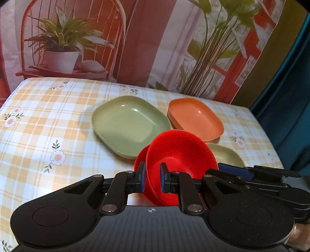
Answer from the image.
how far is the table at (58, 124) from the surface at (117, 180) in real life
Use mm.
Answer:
246 mm
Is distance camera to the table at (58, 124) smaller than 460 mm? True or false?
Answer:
True
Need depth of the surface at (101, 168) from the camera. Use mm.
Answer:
232 mm
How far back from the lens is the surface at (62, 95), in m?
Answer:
0.313 m
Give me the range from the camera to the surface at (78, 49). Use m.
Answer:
0.371 m
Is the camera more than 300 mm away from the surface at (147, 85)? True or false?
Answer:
True
